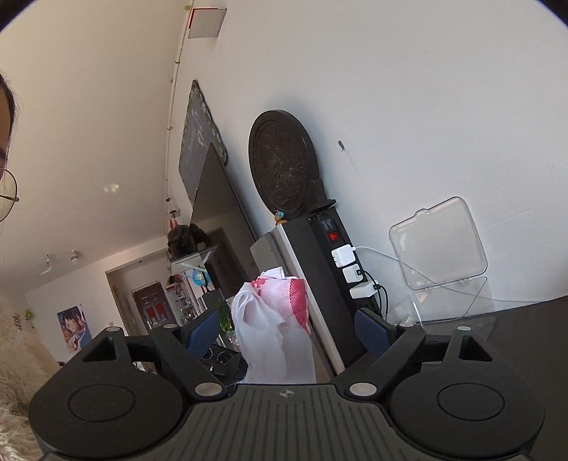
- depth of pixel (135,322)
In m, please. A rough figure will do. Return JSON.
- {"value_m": 5.6}
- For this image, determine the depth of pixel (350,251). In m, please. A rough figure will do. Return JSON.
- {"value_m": 0.7}
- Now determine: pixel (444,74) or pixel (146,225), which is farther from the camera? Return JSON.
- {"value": "pixel (146,225)"}
